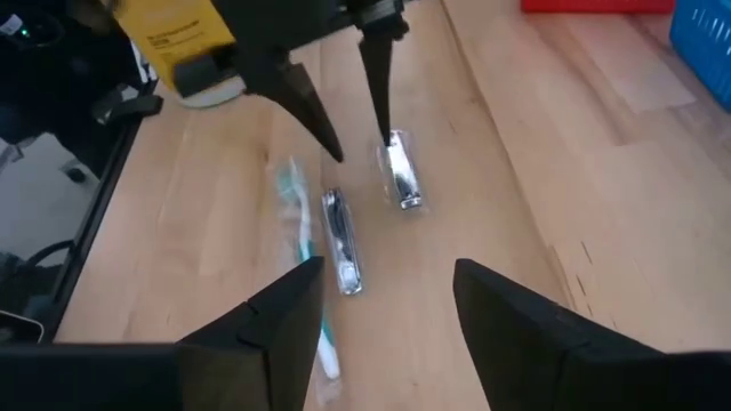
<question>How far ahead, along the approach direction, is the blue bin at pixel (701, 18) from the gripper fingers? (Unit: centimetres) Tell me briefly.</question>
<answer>Around 17.8cm forward.</answer>
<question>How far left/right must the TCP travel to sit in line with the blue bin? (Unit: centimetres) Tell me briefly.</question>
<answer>21.6cm right to line up with the blue bin.</answer>
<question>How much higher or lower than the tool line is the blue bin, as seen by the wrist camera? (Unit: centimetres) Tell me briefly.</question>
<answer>8.8cm up in the tool frame.</answer>
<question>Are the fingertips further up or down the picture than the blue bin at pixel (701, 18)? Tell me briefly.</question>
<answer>In the picture, the fingertips appear further down.</answer>
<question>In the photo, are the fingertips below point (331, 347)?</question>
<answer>No.</answer>
